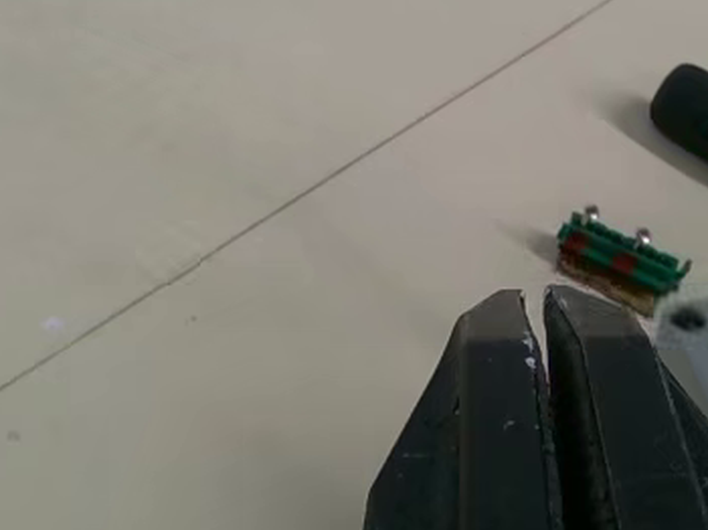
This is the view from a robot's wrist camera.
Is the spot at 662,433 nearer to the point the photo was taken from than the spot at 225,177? Yes
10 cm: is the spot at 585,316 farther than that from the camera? No
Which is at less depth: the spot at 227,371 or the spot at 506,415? The spot at 506,415
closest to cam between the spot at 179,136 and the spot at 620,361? The spot at 620,361
